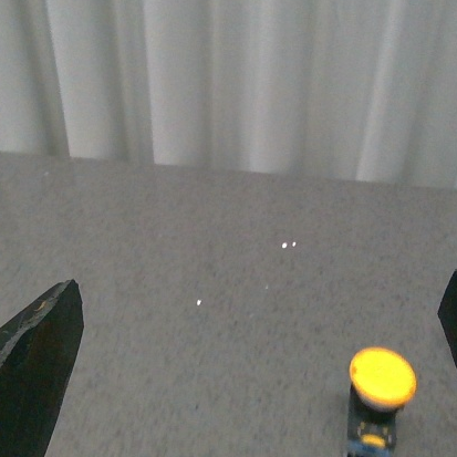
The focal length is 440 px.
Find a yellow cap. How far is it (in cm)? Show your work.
Position in the image: (383, 376)
Edge pixels: (351, 378), (415, 378)
Size in the image = 415 − 351 = 64 px
True size ≈ 3.8 cm
Depth = focal length × true size / size in the image = 440 × 3.8 / 64 = 26.1 cm
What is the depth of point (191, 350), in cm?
37.4
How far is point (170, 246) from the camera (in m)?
0.506
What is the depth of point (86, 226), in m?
0.545
